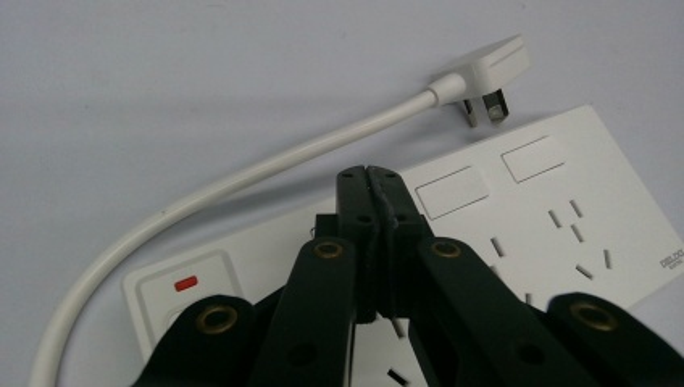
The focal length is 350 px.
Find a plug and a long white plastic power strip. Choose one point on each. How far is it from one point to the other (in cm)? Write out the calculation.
Plug: at (476, 76), depth ≈ 15.2 cm
Long white plastic power strip: at (538, 195), depth ≈ 14.6 cm
Offset across the image ≈ 5.7 cm
Depth offset = 15.2 - 14.6 = 0.6 cm
Straight-line distance = √(offset across the image² + depth offset²) = √(5.7² + 0.6²) = 5.7 cm
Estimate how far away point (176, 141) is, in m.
0.152
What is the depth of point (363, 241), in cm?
8.0
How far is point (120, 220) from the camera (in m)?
0.138
